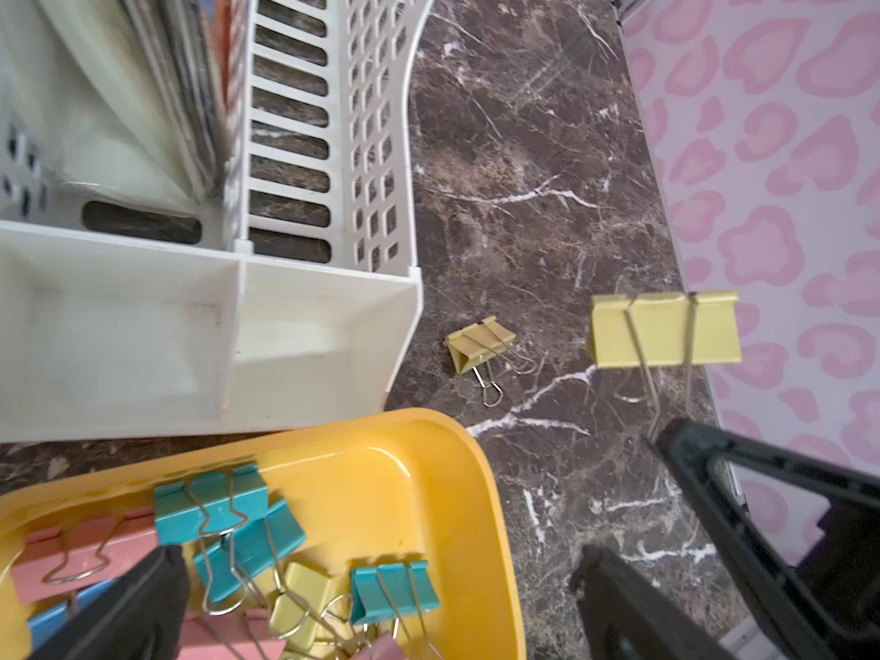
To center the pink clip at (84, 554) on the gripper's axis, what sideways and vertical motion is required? Go 4.8 inches left and 2.5 inches down.
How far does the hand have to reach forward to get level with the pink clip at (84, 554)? About 2.0 inches, forward only.
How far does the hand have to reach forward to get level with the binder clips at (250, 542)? About 3.1 inches, forward only.
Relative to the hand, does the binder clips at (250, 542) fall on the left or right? Left, no doubt.
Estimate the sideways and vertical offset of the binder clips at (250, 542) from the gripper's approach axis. It's 2.6 inches left and 3.7 inches down.
